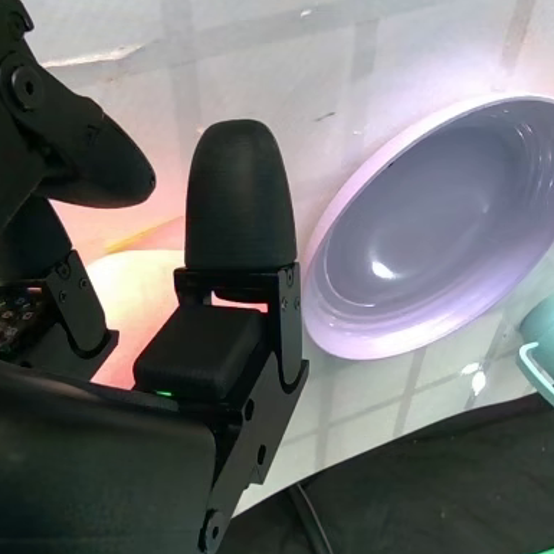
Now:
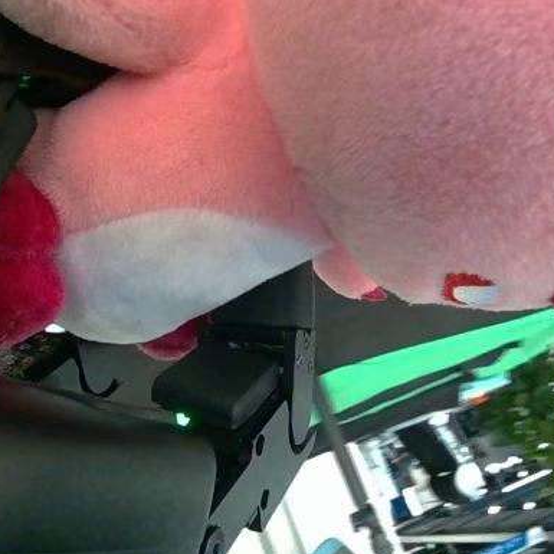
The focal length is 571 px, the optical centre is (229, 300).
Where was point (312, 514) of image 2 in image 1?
out of view
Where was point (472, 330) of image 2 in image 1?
out of view
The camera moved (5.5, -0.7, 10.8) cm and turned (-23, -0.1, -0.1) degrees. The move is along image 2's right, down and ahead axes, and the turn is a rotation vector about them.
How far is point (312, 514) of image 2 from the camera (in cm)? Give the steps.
In image 1: out of view, so can't triangulate
Depth ≈ 142.3 cm
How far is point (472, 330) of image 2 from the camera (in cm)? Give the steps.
In image 1: out of view, so can't triangulate
Depth ≈ 75.9 cm
